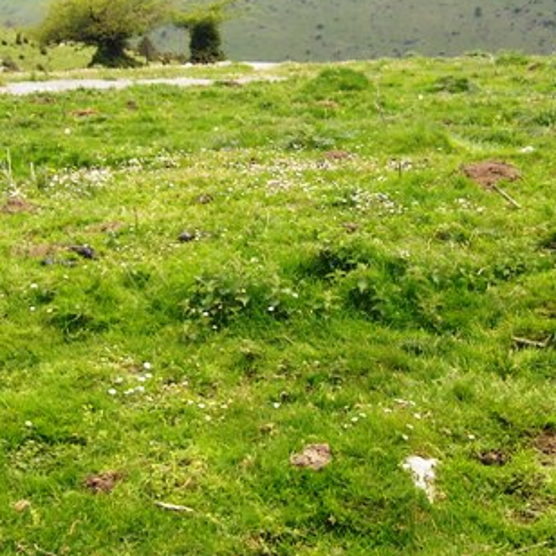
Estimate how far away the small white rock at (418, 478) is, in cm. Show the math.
Edges: (430, 458), (430, 502)
Real size ≈ 14.5 cm
Size in the image = 502 - 458 = 44 px
Focal length ≈ 1460 px
Depth = focal length * real size / size in the image = 1460 * 14.5 / 44 = 481.1 cm
